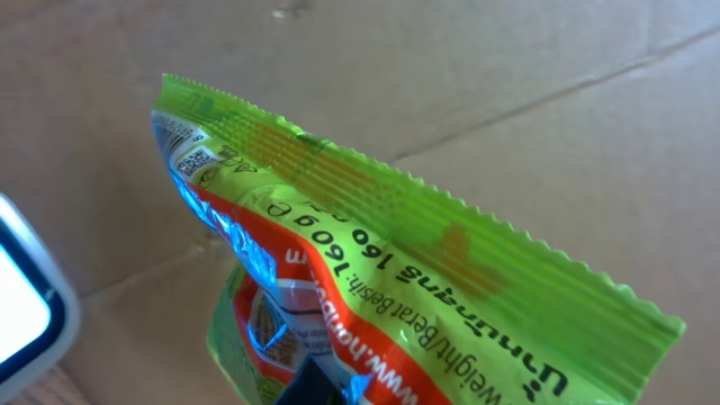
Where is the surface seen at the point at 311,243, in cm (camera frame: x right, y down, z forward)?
(-0.9, 0.9, 7.6)

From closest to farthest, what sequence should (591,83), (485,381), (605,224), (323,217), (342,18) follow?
(485,381)
(323,217)
(342,18)
(591,83)
(605,224)

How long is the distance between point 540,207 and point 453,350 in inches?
8.00

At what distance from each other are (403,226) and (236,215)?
0.126 feet

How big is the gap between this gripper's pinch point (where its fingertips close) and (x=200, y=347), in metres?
0.191

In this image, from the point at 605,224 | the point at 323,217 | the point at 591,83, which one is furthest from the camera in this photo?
the point at 605,224

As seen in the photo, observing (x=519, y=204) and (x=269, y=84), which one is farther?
(x=519, y=204)

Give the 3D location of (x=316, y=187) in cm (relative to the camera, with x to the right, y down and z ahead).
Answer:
(-1.0, -0.3, 8.8)

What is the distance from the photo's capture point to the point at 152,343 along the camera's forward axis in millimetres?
239

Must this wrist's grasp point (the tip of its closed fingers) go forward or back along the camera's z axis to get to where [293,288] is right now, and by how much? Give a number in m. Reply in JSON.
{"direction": "back", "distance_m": 0.020}

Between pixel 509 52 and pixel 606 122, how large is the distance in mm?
79

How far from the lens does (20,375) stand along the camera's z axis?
0.440 ft

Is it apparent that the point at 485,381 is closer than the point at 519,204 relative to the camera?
Yes

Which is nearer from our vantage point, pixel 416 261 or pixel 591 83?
pixel 416 261

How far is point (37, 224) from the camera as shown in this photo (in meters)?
0.212

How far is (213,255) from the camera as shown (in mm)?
225

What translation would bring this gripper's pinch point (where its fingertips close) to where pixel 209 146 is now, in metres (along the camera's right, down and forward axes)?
(-0.040, -0.049, 0.004)

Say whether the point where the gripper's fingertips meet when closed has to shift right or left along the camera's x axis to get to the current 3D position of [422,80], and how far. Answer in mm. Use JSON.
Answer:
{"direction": "right", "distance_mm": 37}

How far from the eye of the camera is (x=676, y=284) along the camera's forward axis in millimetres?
264

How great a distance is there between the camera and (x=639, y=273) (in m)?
0.258

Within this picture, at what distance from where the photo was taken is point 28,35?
18.4cm

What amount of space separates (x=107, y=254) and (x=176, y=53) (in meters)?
0.127

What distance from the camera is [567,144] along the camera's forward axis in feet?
0.741

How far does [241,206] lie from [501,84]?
0.595 ft

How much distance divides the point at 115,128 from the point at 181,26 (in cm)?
6.7

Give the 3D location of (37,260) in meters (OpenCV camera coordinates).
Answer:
(-0.132, 0.025, 0.150)

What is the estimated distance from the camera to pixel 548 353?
2.44 inches
